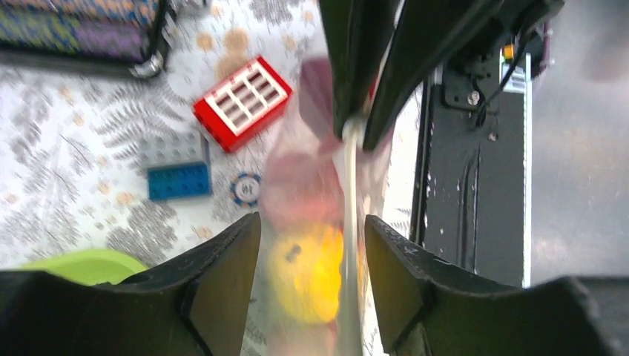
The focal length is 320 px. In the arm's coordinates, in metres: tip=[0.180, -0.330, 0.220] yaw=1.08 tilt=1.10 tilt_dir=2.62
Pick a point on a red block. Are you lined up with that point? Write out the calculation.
Red block: pixel (241, 107)
Where the gripper would land if lowered vertically: (301, 241)
Offset right in the image: about -0.068 m
Offset up in the image: about 0.142 m
Image right, in the arm's axes = (cos(yaw), sin(yaw)) = (cos(1.08), sin(1.08)) = (0.471, 0.882)
Image up, in the arm's axes = (-sin(yaw), cos(yaw)) = (-0.882, 0.471)
Move = offset right * image right + offset up * image up = -0.068 * (0.471, 0.882) + 0.142 * (-0.882, 0.471) = (-0.157, 0.007) m
New position = tip + move = (0.180, -0.330) + (-0.157, 0.007) = (0.023, -0.323) m
Distance to move = sqrt((-0.157)^2 + 0.007^2) = 0.157 m
Lined up (within 0.02 m)? 0.157 >= 0.02, so no
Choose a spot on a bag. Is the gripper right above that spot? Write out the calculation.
Bag: pixel (107, 36)
Where the gripper would land if lowered vertically: (301, 241)
Offset right in the image: about -0.212 m
Offset up in the image: about 0.211 m
Image right, in the arm's axes = (cos(yaw), sin(yaw)) = (cos(1.08), sin(1.08)) = (0.471, 0.882)
Image up, in the arm's axes = (-sin(yaw), cos(yaw)) = (-0.882, 0.471)
Move = offset right * image right + offset up * image up = -0.212 * (0.471, 0.882) + 0.211 * (-0.882, 0.471) = (-0.286, -0.088) m
New position = tip + move = (0.180, -0.330) + (-0.286, -0.088) = (-0.106, -0.418) m
Distance to move = sqrt((-0.286)^2 + (-0.088)^2) = 0.299 m
Lined up (within 0.02 m)? 0.299 >= 0.02, so no
